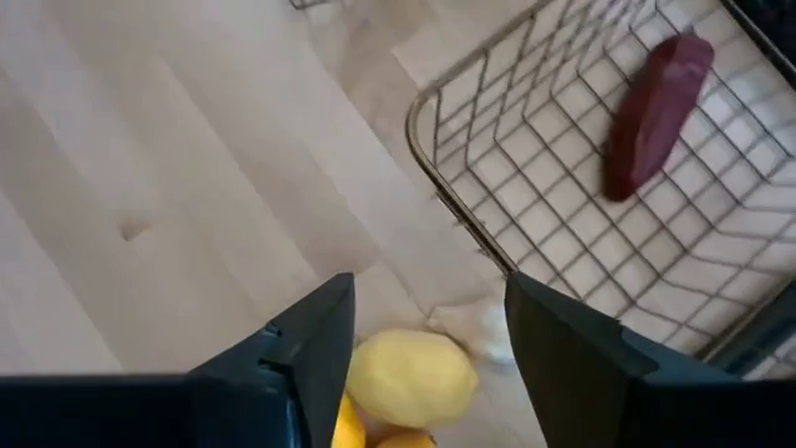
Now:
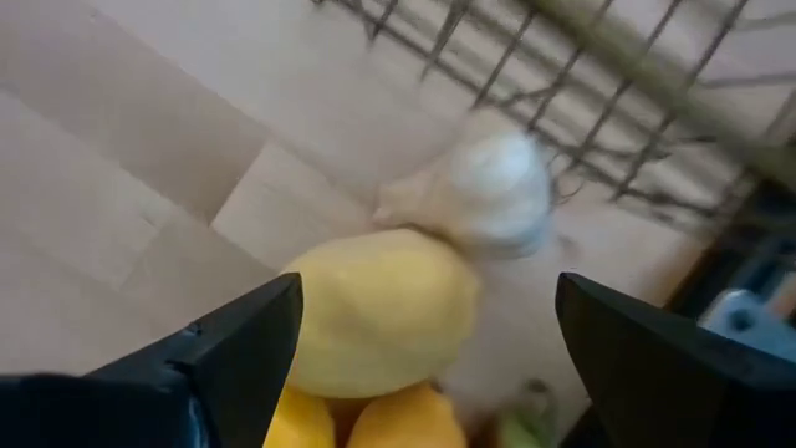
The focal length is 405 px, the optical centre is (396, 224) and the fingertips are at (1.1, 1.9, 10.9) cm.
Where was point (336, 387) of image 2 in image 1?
[383, 411]
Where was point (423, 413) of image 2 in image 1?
out of view
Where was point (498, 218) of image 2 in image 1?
[499, 346]
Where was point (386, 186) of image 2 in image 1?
[439, 307]
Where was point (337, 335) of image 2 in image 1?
[396, 381]
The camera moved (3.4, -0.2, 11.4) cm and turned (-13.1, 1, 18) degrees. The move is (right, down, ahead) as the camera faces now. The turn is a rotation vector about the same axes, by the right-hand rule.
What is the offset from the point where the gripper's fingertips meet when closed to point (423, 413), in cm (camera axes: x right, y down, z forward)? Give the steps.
Same point in image 1: out of view, so can't triangulate
Depth by eye ≈ 15.7 cm
Right of the camera = (x − centre x) × depth / focal length = (423 − 396) × 15.7 / 405 = 1.0 cm
Down from the camera = (y − centre y) × depth / focal length = (413 − 224) × 15.7 / 405 = 7.3 cm
Offset = (right, down, depth) − fingertips = (1.0, 7.3, 15.7) − (1.1, 1.9, 10.9) = (-0.1, 5.4, 4.8) cm
Between the fingers? no
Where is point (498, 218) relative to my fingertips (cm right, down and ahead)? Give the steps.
Same point in image 1: (499, 346)
Lens distortion: small
Corrected for the turn = (499, 346) rotated by (13.1, -1, -18) degrees = (506, 216)
Parallax in x = 506 − 498 = 8 px, too small to triangulate
Depth by eye ≈ 13.0 cm
Right of the camera = (x − centre x) × depth / focal length = (498 − 396) × 13.0 / 405 = 3.3 cm
Down from the camera = (y − centre y) × depth / focal length = (218 − 224) × 13.0 / 405 = -0.2 cm
Offset = (right, down, depth) − fingertips = (3.3, -0.2, 13.0) − (1.1, 1.9, 10.9) = (2.2, -2.1, 2.1) cm
Between the fingers? no
